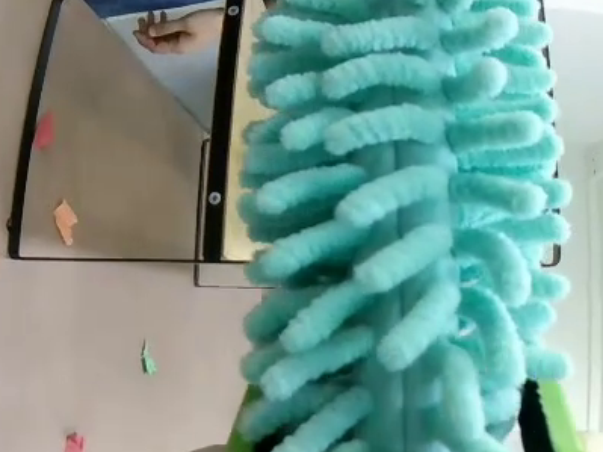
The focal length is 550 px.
Camera distance of the teal duster at x=396, y=224?
a. 3.9 inches
b. 2.0 inches
Answer: a
how far away is point x=588, y=50 from the camera in this shot
a. 77.5 inches
b. 150.4 inches
Answer: a
Does point x=401, y=315 fall at a range of less than 2.4 inches from the camera?
a. Yes
b. No
Answer: b
